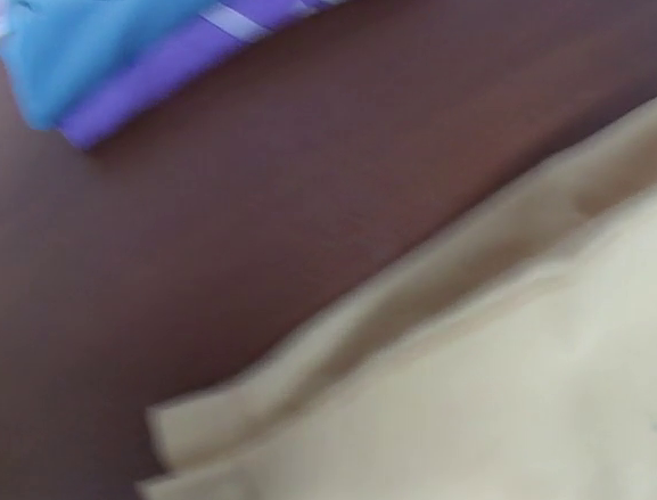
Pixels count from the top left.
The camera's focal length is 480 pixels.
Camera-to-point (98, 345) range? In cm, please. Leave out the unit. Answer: 19.3
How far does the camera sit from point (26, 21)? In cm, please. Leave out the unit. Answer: 19.6
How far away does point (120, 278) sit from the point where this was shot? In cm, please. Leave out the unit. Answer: 20.1
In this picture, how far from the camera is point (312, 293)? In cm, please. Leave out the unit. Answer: 18.8
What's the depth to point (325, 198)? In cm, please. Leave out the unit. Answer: 19.9
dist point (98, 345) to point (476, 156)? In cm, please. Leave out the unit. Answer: 18.5
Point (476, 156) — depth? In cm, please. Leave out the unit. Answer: 19.6
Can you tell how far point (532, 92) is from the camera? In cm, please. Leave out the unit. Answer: 20.2
